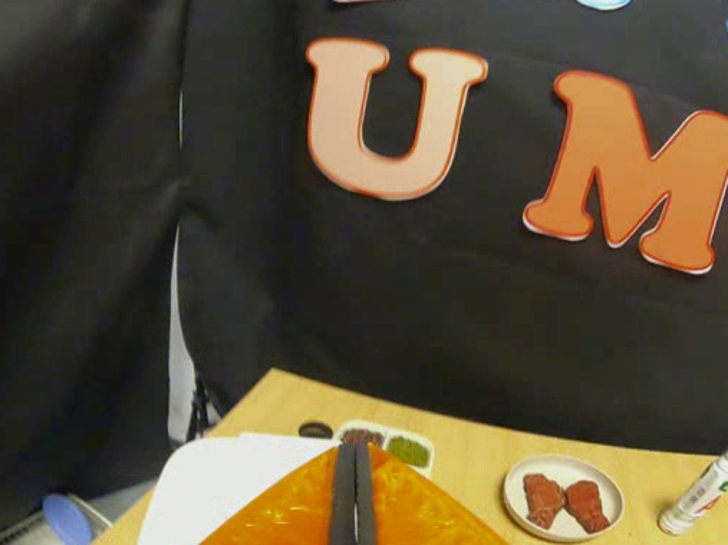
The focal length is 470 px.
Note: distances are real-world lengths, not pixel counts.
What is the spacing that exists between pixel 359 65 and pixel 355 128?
0.453ft

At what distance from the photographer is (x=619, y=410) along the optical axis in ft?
2.57

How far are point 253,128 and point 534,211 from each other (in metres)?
0.60

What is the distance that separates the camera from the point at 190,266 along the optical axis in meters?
1.04

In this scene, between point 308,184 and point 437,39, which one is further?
point 308,184

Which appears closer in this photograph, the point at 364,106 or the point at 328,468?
the point at 328,468

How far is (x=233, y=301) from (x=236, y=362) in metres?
0.20

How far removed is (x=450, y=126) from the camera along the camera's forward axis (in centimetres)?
74.0

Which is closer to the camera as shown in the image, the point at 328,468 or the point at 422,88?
the point at 328,468

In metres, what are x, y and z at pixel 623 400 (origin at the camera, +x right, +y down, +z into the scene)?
(0.514, 0.291, 0.773)

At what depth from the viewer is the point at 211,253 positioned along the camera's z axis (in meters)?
1.03

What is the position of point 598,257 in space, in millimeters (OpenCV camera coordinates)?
(406, -27, 723)

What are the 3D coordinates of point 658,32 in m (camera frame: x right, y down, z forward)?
(0.517, -0.467, 0.570)

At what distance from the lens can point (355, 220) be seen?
0.87 metres

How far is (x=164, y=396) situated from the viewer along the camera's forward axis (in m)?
1.17

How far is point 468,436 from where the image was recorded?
75.3cm

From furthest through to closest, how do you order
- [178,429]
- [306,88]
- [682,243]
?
[178,429] → [306,88] → [682,243]

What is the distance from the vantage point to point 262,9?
0.82 m

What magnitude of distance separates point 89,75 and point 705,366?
50.97 inches

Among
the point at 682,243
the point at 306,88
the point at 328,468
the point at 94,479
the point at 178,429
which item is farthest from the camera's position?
the point at 178,429

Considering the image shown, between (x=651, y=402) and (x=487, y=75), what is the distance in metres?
0.77

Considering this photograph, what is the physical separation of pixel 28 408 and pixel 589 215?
1086 mm

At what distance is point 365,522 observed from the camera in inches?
4.04
